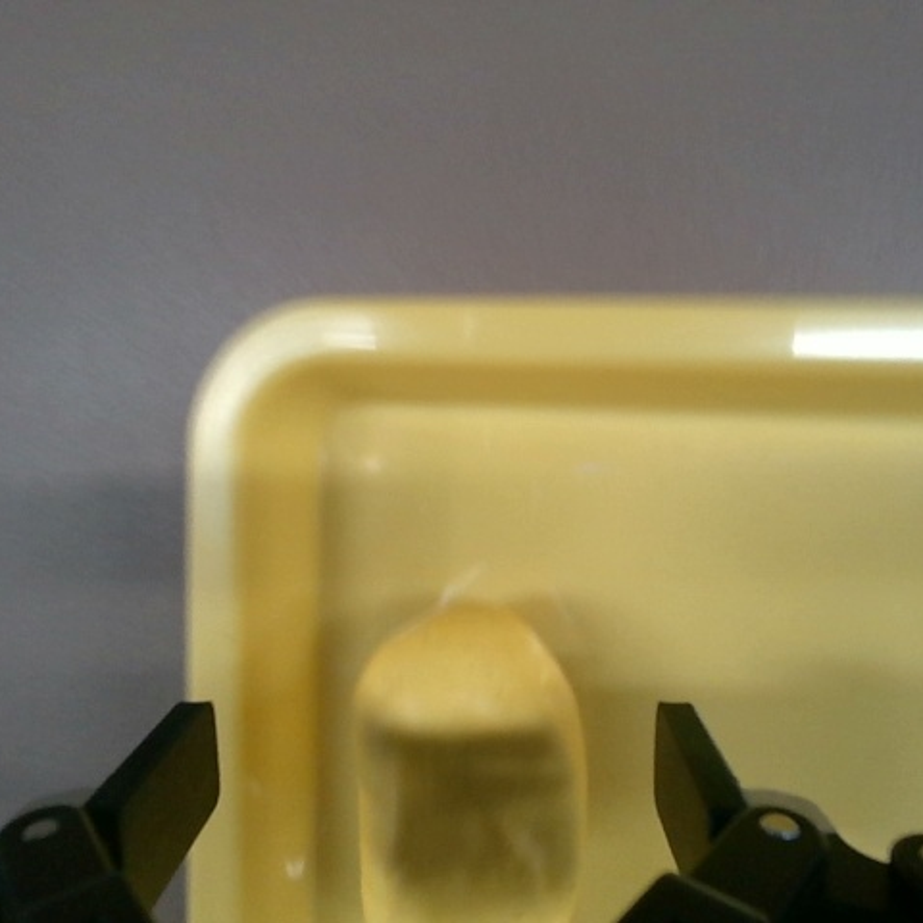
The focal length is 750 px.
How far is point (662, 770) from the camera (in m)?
0.144
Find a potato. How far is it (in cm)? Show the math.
Position in the image: (468, 760)
Endpoints: (358, 764), (585, 764)
Size in pixels = 585 - 358 = 227 px
True size: about 6.0 cm
Depth = focal length * true size / size in pixels = 750 * 6.0 / 227 = 19.8 cm
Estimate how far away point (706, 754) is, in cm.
12.5
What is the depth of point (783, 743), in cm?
20.2
